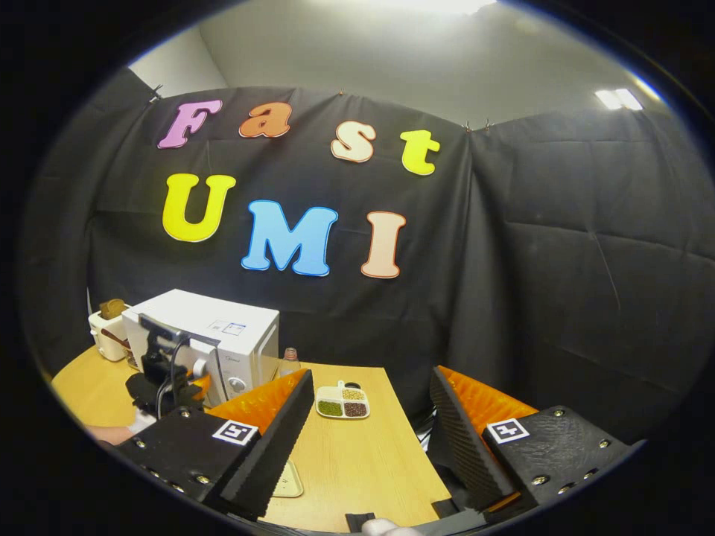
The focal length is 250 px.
How far does the camera sit from the microwave @ (x=221, y=331)?
A: 1143 millimeters
B: 500 millimeters
C: 756 millimeters
D: 331 millimeters
B
is the camera less than 2000 millimeters away from the point at (x=411, y=408)
A: Yes
B: No
A
Quick sanity check: the point at (x=446, y=128) more than 2000 millimeters out from the camera?
A: No
B: Yes
A
